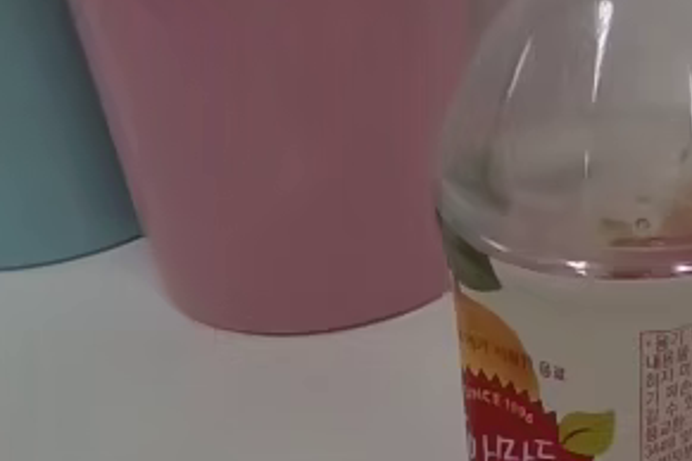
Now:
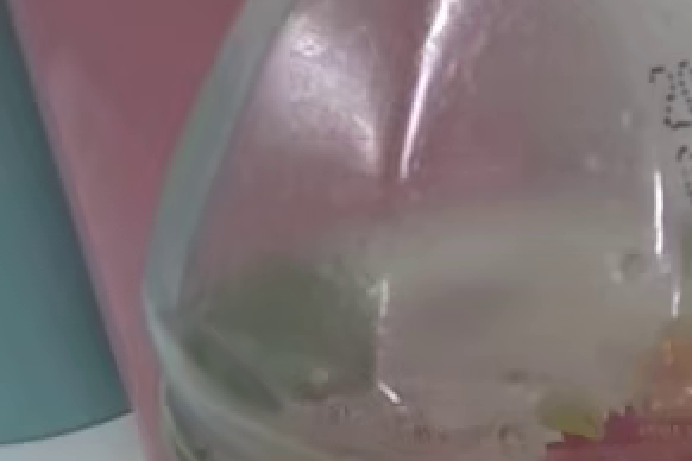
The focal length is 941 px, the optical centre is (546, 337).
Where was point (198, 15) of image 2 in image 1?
out of view
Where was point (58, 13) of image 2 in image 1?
out of view
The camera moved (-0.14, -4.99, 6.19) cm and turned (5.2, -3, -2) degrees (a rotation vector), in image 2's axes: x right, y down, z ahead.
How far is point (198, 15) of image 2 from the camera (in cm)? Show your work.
Match in image 1: out of view, so can't triangulate
Depth by eye: about 23.4 cm
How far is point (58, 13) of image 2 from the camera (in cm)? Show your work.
Match in image 1: out of view, so can't triangulate
Depth by eye: about 24.3 cm
